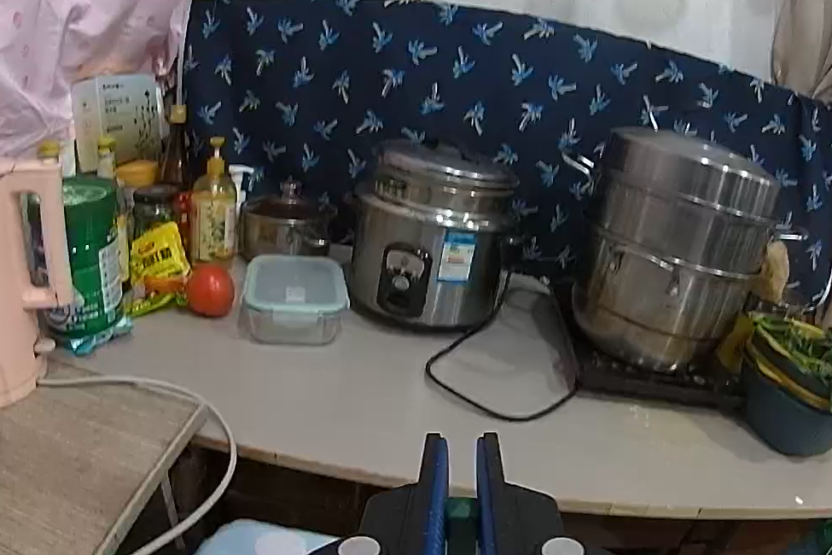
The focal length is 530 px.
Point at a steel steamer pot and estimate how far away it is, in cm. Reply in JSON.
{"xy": [674, 253], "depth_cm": 64.7}
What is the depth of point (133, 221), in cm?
72.8
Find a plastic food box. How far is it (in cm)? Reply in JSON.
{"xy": [294, 300], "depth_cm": 67.8}
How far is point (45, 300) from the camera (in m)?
0.42
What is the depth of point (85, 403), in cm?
44.5
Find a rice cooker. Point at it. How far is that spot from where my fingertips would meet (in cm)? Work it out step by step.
Where the fingertips would meet: pixel (460, 447), depth ≈ 13.1 cm
Rice cooker: pixel (431, 244), depth ≈ 72.7 cm
Ahead = object depth − fingertip depth = 72.7 − 13.1 = 59.6 cm
Right of the fingertips ≈ -4.2 cm
Down from the fingertips ≈ -12.7 cm
Distance = √(ahead² + right² + down²) = √(59.6² + (-4.2)² + (-12.7)²) = 61.1 cm
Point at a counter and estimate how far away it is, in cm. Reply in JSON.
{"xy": [375, 406], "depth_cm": 61.3}
